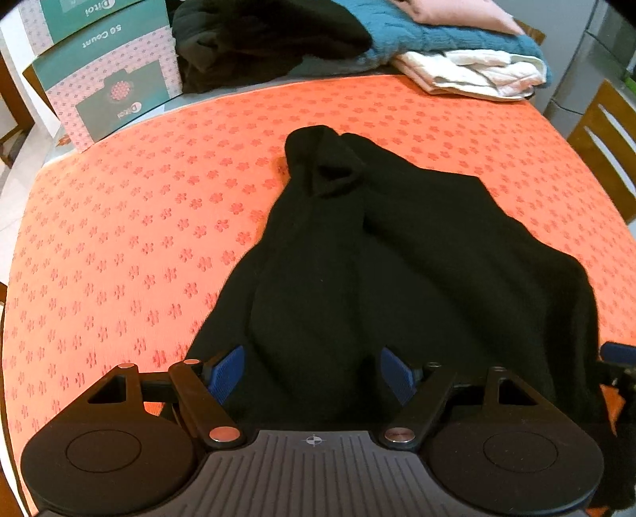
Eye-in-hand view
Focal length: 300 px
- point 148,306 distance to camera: 187 mm
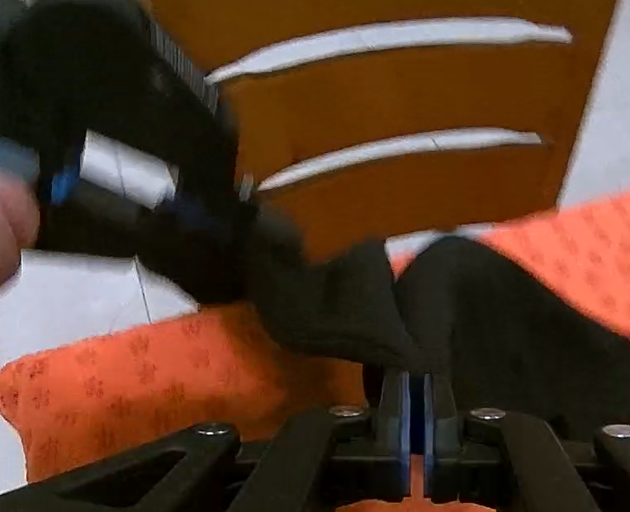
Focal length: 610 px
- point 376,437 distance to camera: 99 mm
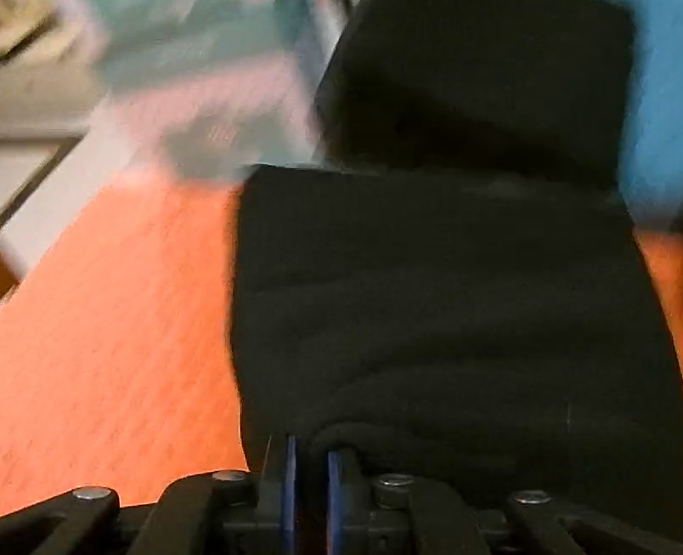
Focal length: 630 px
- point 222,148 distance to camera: 506 mm
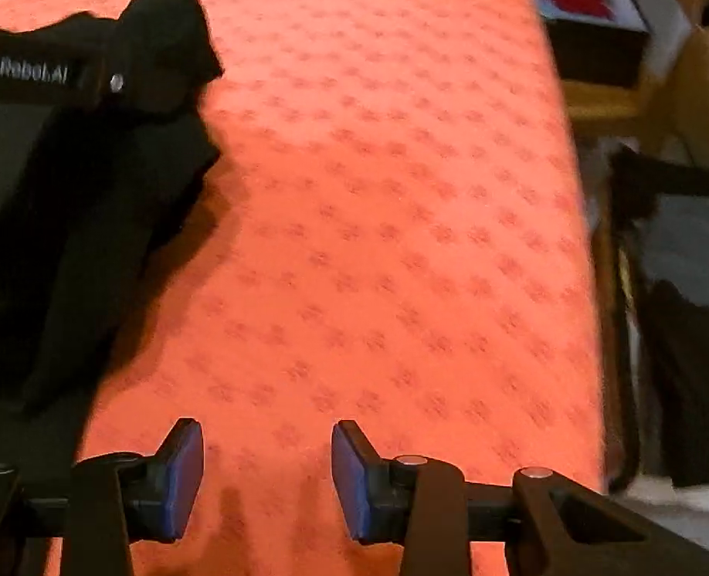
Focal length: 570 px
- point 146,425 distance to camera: 232 mm
